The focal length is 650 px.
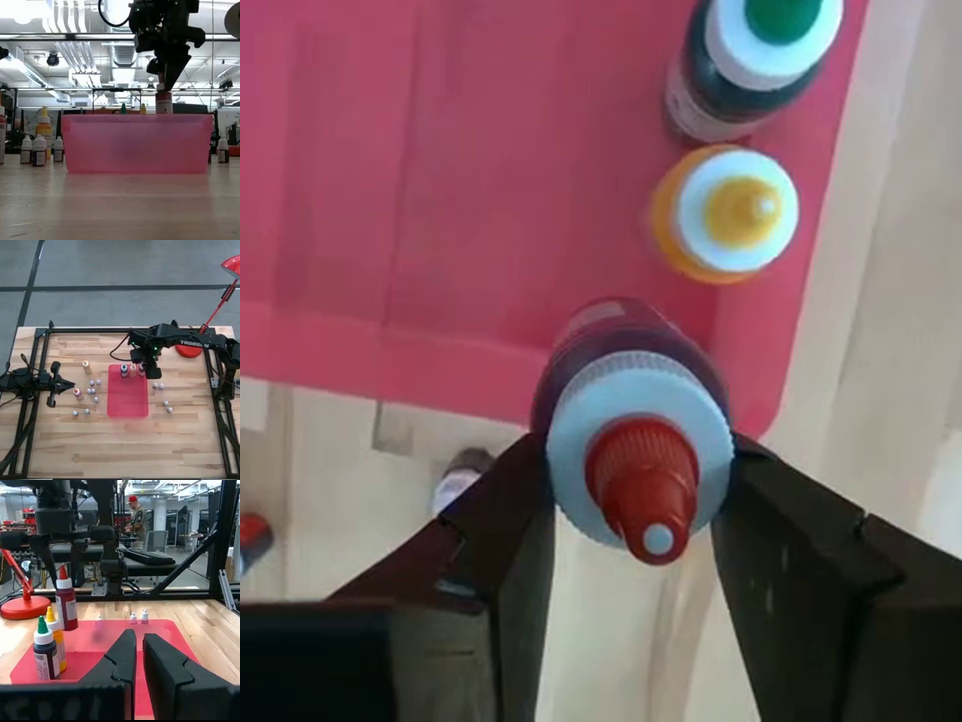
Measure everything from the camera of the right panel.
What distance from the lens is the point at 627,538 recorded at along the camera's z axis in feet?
0.265

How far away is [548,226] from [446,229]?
0.126 ft

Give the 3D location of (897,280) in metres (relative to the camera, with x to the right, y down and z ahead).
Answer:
(0.110, -0.030, 0.244)

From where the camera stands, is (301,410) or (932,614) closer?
(932,614)

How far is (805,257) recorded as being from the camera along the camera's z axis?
9.55 inches

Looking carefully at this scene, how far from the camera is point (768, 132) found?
0.235m

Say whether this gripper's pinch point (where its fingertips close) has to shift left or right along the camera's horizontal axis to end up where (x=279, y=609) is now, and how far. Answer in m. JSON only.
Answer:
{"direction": "left", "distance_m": 0.025}

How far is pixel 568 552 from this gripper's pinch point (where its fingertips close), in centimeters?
16.8

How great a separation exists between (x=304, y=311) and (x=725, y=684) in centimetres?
23.0

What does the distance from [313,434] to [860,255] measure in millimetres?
222

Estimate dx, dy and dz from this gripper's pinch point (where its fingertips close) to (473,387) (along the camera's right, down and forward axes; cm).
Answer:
(-5.7, -0.8, 14.3)

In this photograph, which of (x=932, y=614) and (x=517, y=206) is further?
(x=517, y=206)

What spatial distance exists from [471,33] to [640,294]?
0.111 m

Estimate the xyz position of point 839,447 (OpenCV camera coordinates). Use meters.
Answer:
(0.092, 0.034, 0.256)

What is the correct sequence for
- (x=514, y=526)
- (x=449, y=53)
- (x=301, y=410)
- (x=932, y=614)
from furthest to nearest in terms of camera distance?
1. (x=301, y=410)
2. (x=449, y=53)
3. (x=514, y=526)
4. (x=932, y=614)

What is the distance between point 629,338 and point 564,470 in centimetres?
2.4

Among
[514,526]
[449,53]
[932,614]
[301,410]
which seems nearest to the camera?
[932,614]

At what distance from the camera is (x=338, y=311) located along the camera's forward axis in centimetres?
24.8

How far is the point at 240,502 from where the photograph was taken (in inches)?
10.34

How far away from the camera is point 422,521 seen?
0.263 m

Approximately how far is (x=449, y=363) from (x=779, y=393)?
128 mm

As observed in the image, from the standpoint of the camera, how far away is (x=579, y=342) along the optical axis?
10.8 centimetres

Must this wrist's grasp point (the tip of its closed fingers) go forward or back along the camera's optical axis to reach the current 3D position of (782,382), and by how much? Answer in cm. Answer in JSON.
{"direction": "forward", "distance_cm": 14.2}

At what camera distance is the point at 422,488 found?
0.855 feet

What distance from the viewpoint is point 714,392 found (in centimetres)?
10.0

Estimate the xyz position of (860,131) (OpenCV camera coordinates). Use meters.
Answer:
(0.093, -0.082, 0.235)

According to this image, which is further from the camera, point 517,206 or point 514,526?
point 517,206
